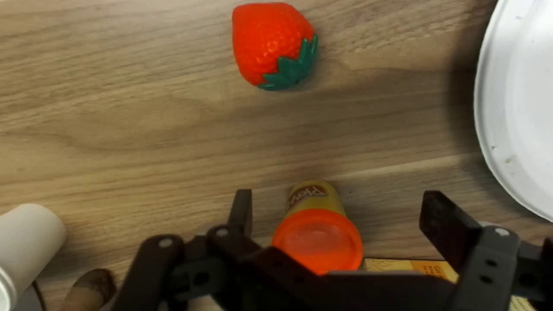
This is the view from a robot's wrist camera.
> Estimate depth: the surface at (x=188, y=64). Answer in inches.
roughly 7.7 inches
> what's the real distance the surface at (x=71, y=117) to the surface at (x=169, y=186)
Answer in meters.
roughly 0.080 meters
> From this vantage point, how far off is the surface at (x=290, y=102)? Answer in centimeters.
roughly 20.0 centimeters
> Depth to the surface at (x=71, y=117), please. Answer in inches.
roughly 8.5 inches
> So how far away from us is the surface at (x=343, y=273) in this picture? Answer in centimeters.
roughly 9.8 centimeters
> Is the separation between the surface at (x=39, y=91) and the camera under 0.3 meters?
yes
